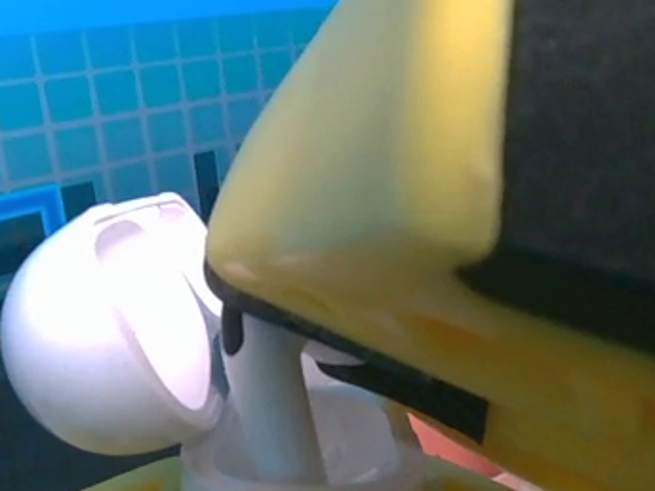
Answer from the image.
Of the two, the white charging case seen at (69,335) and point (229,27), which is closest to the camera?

The white charging case seen at (69,335).

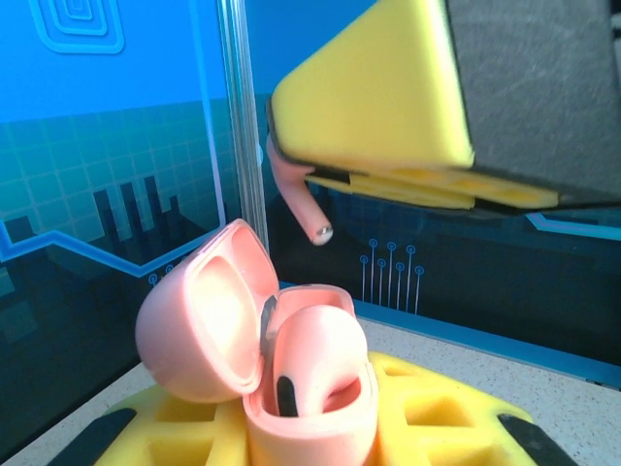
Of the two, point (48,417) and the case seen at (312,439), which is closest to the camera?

The case seen at (312,439).

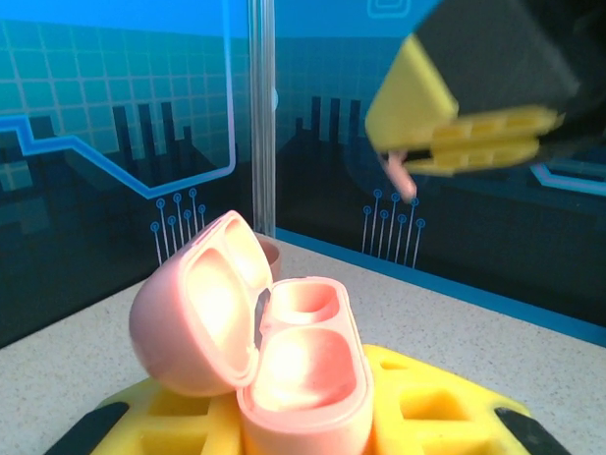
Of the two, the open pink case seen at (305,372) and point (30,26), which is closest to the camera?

The open pink case seen at (305,372).

